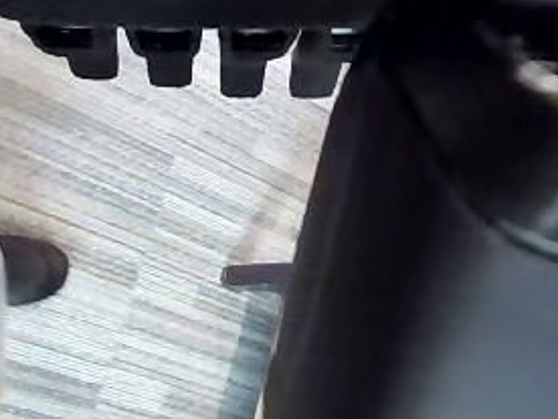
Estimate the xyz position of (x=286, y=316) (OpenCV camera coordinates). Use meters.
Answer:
(0.001, 0.013, 0.077)

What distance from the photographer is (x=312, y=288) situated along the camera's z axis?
0.07 metres

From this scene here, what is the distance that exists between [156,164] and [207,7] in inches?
22.54

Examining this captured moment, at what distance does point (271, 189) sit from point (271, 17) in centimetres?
64.4

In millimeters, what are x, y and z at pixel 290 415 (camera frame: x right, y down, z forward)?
(1, 22, 69)

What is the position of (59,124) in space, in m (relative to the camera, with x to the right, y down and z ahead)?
(-0.213, -0.082, 0.561)

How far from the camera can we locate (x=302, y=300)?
71 millimetres

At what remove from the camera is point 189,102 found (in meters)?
0.65

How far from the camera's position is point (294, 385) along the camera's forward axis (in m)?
0.07

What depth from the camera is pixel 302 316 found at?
70mm

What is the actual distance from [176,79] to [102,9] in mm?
58

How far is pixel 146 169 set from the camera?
2.017 feet

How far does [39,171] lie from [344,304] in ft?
1.78

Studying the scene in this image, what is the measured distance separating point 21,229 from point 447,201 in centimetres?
55.1

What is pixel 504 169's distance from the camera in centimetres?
4.8

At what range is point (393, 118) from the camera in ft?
0.18

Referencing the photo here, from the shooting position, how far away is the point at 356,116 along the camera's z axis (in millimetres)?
61
